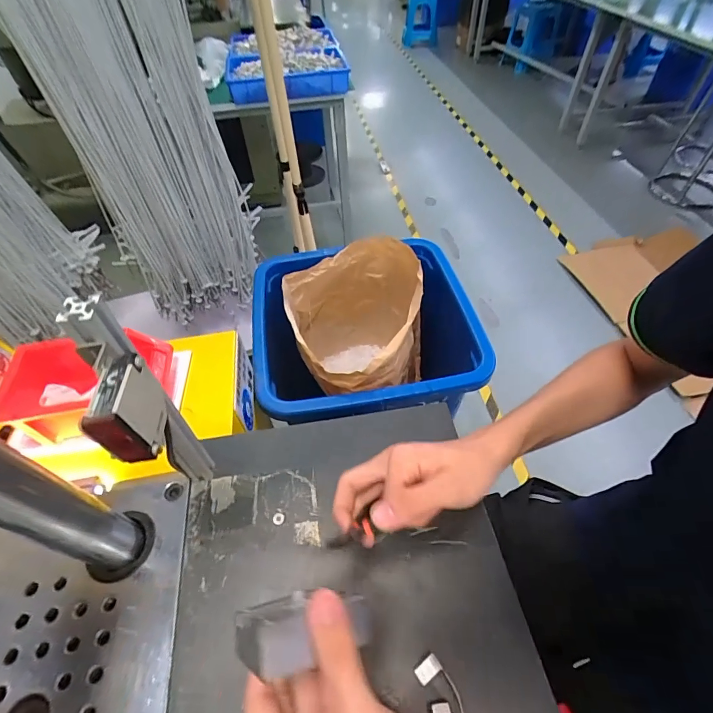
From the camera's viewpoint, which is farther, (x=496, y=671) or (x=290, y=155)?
(x=290, y=155)

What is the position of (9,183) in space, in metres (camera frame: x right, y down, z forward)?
(-0.975, -0.487, 1.092)

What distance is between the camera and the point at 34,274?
1088 mm

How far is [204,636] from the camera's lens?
1.084 ft

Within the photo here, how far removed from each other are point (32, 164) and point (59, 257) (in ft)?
3.574

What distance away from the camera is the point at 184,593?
35.2cm

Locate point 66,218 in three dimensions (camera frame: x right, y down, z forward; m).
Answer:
(-1.610, -0.767, 2.158)

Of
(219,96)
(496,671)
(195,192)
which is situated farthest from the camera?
(219,96)

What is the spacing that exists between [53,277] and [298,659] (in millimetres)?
1349

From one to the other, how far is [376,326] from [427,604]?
896mm

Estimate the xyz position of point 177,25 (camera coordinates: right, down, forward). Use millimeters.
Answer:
(-354, -656, 769)

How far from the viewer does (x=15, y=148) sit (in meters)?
1.817

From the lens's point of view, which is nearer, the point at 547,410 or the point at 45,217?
the point at 547,410

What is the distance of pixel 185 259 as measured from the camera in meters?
1.227

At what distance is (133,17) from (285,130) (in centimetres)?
39.3

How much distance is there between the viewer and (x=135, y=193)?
1.006 m

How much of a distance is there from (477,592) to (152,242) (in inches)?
46.82

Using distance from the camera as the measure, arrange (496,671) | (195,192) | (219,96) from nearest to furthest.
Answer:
(496,671) → (195,192) → (219,96)

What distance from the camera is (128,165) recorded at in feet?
3.107

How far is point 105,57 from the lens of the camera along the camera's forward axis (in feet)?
2.603

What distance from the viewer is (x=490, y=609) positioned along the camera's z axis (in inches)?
13.47

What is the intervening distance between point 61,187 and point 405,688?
2.606 meters
